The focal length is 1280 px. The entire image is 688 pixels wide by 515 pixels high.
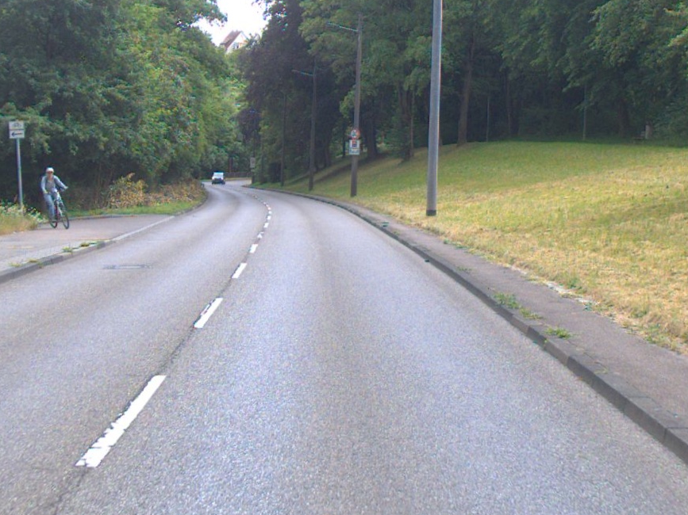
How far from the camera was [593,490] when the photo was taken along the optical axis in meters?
6.49

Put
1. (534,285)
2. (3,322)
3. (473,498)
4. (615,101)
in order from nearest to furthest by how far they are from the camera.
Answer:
(473,498), (3,322), (534,285), (615,101)

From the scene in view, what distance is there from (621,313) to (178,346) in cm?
468

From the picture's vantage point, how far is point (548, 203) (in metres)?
35.1

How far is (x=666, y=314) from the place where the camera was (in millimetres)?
12483

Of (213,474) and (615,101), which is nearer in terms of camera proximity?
(213,474)

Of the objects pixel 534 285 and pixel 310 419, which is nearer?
pixel 310 419

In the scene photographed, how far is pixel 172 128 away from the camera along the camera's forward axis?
2383 inches

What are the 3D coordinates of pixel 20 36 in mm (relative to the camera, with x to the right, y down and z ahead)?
(-11355, -7395, 44745)

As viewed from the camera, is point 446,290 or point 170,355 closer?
point 170,355

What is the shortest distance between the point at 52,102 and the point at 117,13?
4.07m

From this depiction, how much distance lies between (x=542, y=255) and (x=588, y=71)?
52939 millimetres

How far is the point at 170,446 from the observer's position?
737cm

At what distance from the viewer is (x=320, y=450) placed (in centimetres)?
731

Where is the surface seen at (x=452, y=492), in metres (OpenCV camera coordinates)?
(0.54, 1.10, 6.38)

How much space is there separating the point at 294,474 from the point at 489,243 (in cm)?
1833

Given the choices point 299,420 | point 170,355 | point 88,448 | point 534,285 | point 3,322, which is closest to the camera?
point 88,448

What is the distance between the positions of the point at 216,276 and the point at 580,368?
9400 millimetres

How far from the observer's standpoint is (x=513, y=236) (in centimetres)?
2596

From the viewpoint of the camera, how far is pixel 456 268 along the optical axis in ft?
64.4

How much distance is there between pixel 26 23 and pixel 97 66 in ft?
18.3

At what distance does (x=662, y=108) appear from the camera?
222 feet

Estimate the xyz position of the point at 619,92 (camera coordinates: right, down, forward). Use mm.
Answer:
(15153, -8637, 69814)
